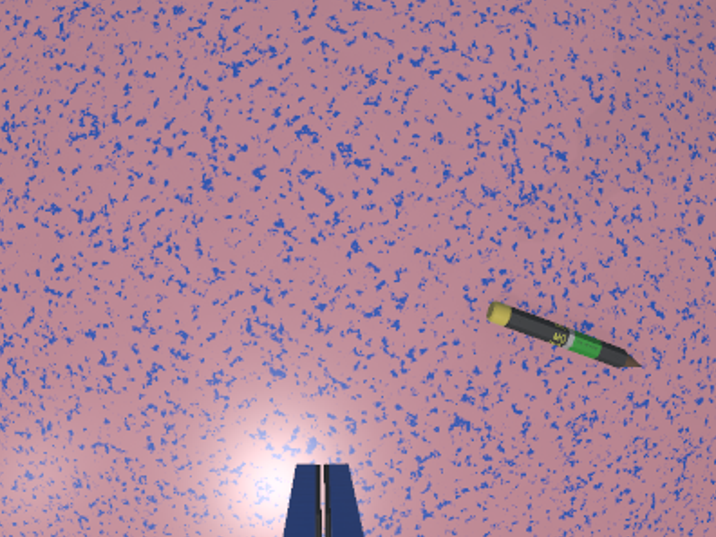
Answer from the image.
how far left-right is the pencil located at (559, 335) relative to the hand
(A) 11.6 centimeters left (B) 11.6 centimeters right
B
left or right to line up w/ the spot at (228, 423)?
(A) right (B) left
B
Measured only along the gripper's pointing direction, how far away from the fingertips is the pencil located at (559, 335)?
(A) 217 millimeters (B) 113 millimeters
B
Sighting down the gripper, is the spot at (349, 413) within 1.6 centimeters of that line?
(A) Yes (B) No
B
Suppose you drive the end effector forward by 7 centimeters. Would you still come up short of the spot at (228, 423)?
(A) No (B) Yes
B
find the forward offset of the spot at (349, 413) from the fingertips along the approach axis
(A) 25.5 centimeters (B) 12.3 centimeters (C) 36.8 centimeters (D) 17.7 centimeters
B
